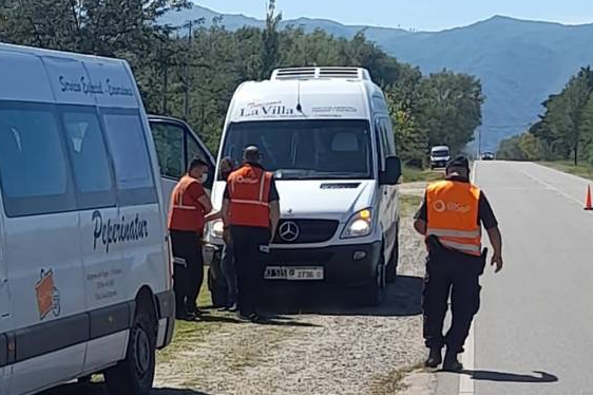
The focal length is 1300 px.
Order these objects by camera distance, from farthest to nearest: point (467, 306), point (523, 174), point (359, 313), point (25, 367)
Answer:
point (523, 174) > point (359, 313) > point (467, 306) > point (25, 367)

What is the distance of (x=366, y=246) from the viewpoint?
585 inches

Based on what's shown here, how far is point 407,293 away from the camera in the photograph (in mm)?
17228

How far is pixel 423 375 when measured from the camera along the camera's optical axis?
434 inches

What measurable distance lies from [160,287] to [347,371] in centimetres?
199

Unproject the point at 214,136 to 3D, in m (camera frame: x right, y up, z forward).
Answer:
(-2.79, 2.07, 44.30)

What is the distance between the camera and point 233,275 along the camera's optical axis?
1445cm

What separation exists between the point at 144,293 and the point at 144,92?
23169 millimetres

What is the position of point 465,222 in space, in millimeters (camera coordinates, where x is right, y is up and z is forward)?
(1449, -212, 11124)

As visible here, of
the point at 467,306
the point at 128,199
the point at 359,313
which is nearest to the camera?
the point at 128,199

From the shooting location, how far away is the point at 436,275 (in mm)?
11238

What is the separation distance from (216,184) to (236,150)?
2.16 ft

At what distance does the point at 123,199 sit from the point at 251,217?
4.74m

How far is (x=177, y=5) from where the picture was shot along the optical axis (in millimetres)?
31496

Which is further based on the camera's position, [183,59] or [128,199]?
[183,59]

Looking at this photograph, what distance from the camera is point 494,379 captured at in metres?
10.7

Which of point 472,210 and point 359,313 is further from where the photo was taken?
point 359,313

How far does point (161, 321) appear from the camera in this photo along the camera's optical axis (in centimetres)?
997

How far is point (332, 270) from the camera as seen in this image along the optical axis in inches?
583

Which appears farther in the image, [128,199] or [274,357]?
[274,357]

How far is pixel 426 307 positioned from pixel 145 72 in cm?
2213

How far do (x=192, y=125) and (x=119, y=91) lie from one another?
3427cm

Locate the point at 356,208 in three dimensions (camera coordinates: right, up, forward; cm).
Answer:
(69, -13, 1500)
